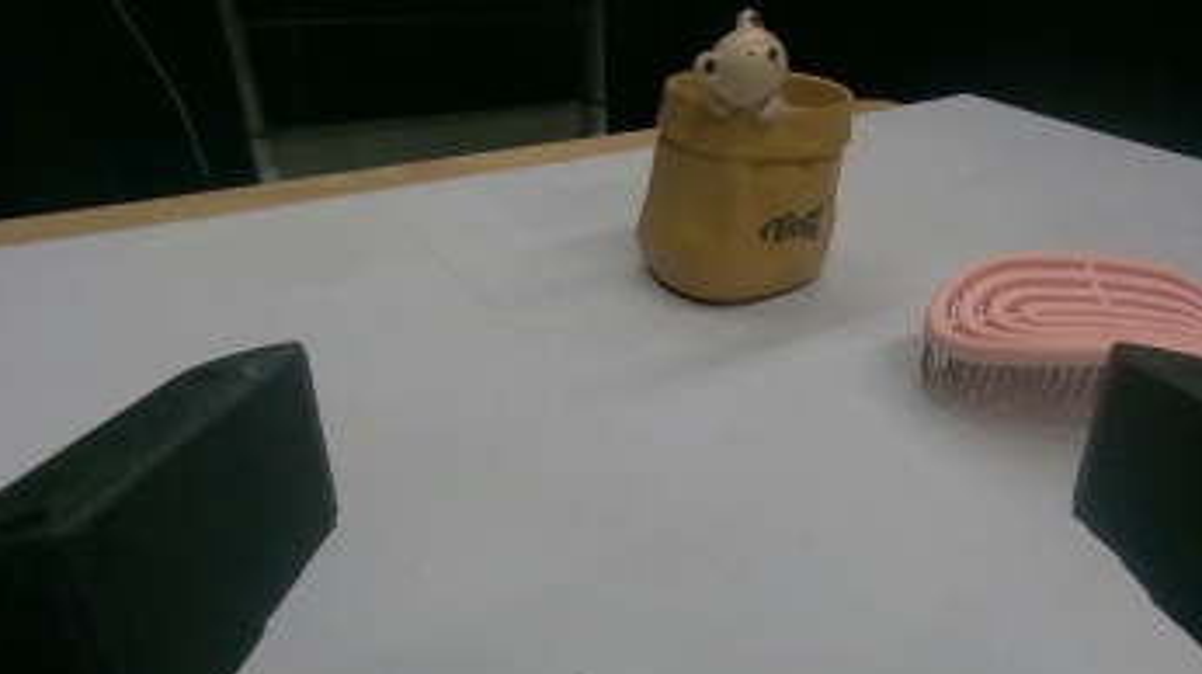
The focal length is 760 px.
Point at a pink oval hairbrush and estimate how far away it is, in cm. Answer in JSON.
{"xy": [1026, 321], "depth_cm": 25.3}
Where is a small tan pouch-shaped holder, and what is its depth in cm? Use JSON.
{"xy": [734, 224], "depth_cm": 29.1}
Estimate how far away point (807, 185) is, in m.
0.294
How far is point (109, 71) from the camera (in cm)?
129.8
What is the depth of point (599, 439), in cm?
23.6
